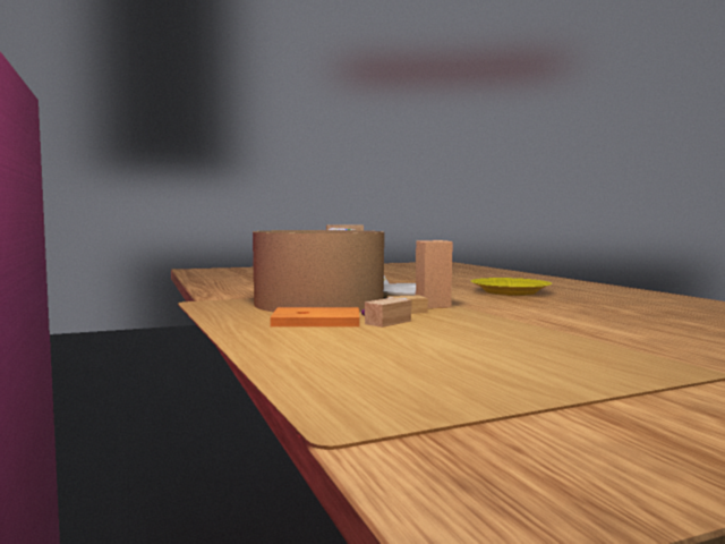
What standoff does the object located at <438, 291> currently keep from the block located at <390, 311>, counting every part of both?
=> 9.9 cm.
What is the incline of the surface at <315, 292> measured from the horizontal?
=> 90°.
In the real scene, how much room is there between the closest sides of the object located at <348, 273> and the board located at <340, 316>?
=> 1.6 cm.
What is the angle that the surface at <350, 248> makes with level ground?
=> 90°.
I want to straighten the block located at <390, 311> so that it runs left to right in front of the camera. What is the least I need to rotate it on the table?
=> 47°.
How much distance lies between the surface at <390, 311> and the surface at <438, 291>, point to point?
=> 16.6 cm.
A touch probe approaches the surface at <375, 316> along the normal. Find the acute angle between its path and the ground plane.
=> 0°.
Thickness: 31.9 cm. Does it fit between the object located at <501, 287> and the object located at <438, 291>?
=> No.
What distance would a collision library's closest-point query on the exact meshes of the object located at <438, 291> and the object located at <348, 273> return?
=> 5.0 cm.
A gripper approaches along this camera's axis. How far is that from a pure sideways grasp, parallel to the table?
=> 6°.
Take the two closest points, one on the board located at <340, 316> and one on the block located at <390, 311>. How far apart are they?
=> 0.7 cm.
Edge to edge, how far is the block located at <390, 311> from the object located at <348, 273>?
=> 7.1 cm.
